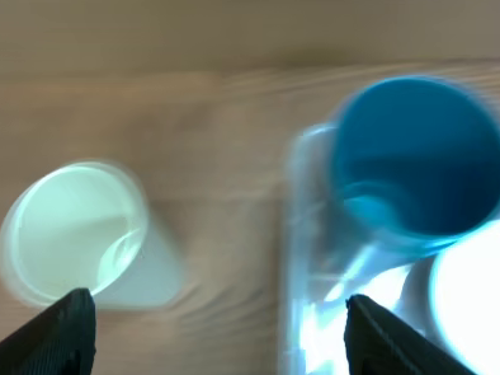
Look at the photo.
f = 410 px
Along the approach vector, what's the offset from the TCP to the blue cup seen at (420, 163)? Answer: Roughly 0.162 meters.
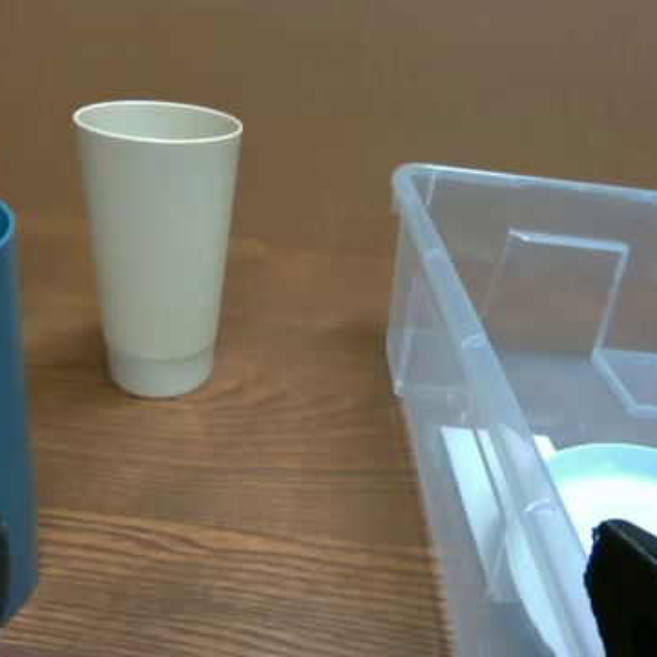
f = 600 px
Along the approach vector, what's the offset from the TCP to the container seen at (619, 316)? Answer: Roughly 0.341 meters.
